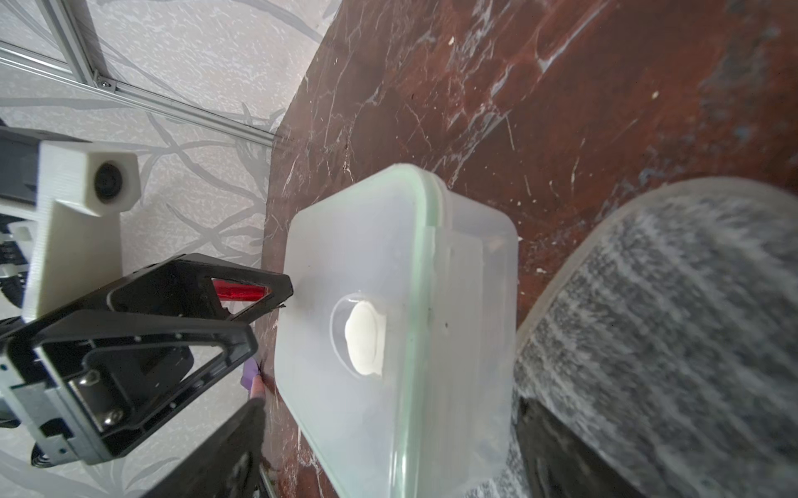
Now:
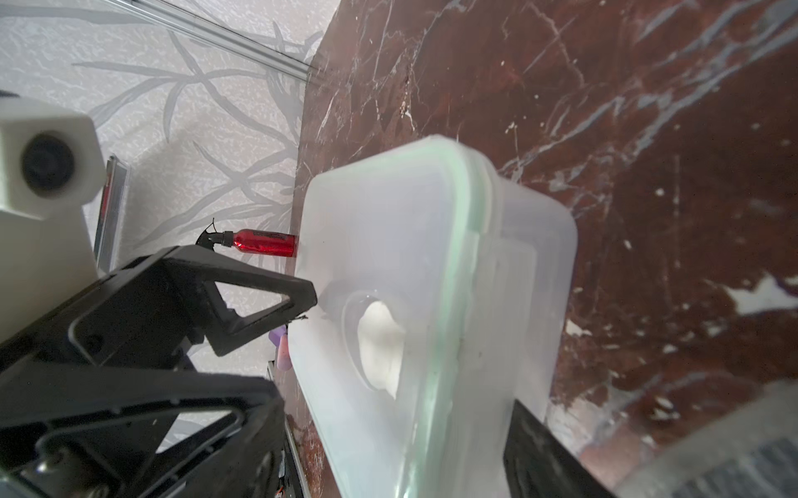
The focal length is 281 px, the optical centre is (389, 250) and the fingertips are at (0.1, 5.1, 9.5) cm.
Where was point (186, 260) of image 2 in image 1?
[191, 261]
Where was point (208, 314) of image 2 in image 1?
[205, 306]
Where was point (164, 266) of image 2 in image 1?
[174, 265]
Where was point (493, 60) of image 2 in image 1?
[392, 136]
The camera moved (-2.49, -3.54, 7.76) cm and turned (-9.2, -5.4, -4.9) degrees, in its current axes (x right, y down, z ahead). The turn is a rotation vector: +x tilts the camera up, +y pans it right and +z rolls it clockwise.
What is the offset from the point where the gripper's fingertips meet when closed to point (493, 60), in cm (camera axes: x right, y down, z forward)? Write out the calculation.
Match in image 1: (392, 136)
Lens distortion: small
Corrected for the turn = (392, 136) rotated by (9.2, 5.4, 4.9) degrees = (433, 80)
Parallax in x = 433 - 493 = -60 px
Pixels from centre = 433 - 389 = 44 px
Depth = (focal length * move right - pixels from centre * move ahead) / parallax = (281 * (-2.49) - 44 * 7.76) / (-60) = (-699.69 - 341.44) / (-60) = -1041.13 / (-60) = 17.4 cm
Right of the camera ~ 6.4 cm
Down from the camera ~ -11.0 cm
From the fingertips = (right, down, depth) - fingertips = (6.4, -11.0, 17.4) - (0.1, 5.1, 9.5) = (6.3, -16.1, 7.9) cm
Is that point where the fingertips would close? no
